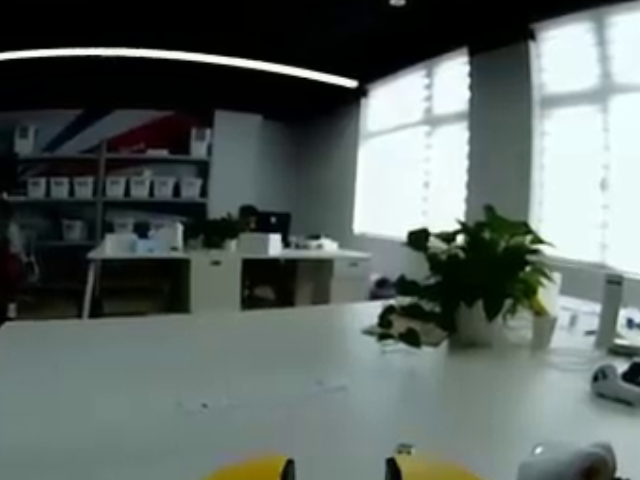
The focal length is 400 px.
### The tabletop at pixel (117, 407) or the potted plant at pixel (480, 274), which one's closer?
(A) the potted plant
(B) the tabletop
(B) the tabletop

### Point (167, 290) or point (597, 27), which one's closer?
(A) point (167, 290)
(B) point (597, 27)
(B) point (597, 27)

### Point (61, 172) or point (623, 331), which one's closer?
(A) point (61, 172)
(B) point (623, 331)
(B) point (623, 331)

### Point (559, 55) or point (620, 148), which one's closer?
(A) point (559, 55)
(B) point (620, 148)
(B) point (620, 148)

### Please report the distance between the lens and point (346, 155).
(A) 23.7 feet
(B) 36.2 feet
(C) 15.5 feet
(C) 15.5 feet

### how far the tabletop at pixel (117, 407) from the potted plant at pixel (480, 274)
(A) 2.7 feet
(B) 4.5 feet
(A) 2.7 feet

